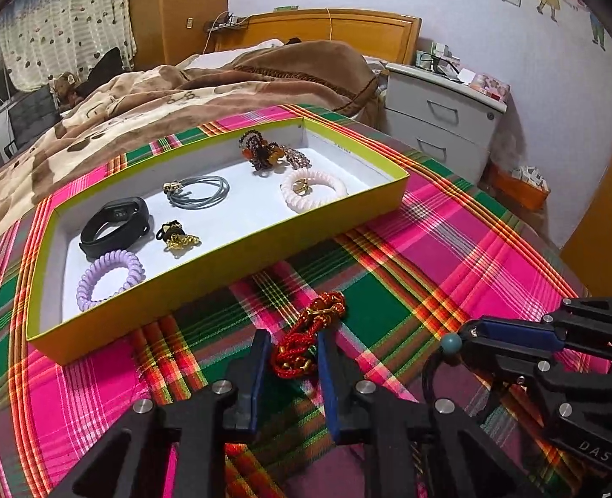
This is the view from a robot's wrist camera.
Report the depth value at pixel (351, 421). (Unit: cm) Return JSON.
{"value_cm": 6.5}
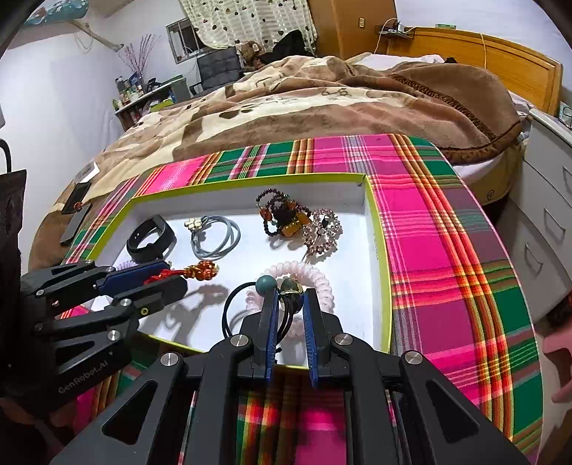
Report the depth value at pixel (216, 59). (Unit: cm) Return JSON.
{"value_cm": 179.6}
